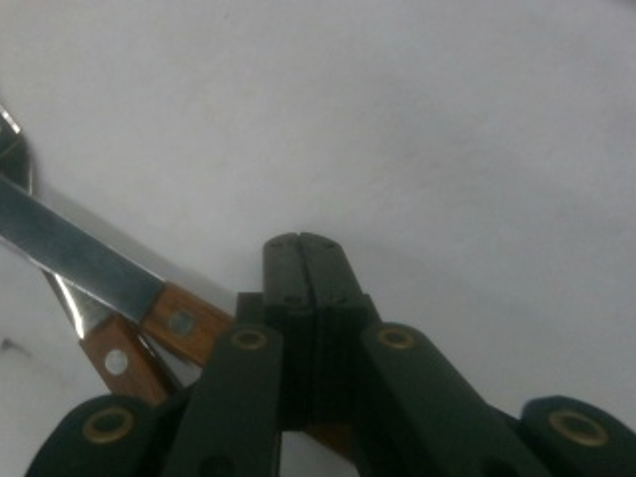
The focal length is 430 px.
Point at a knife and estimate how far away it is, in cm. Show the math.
Location: (185, 322)
Opposite edges: (20, 251), (47, 207)
Size in pixels = √((47 - 20)² + (251 - 207)²) = 52 px
True size ≈ 1.1 cm
Depth = focal length × true size / size in pixels = 430 × 1.1 / 52 = 9.1 cm
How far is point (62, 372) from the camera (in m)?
0.12
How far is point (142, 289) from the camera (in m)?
0.09
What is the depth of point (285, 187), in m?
0.12
